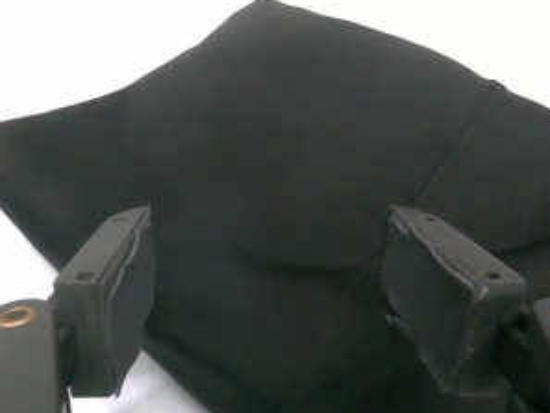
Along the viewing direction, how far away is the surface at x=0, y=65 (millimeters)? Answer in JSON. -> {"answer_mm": 156}
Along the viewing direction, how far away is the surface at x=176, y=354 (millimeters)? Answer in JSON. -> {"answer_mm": 104}
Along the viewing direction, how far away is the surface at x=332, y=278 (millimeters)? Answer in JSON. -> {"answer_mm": 140}
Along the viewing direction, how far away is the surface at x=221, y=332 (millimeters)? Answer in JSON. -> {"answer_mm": 113}
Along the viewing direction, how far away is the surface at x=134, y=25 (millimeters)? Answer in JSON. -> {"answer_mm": 185}
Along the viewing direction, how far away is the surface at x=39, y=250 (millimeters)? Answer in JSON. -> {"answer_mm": 112}
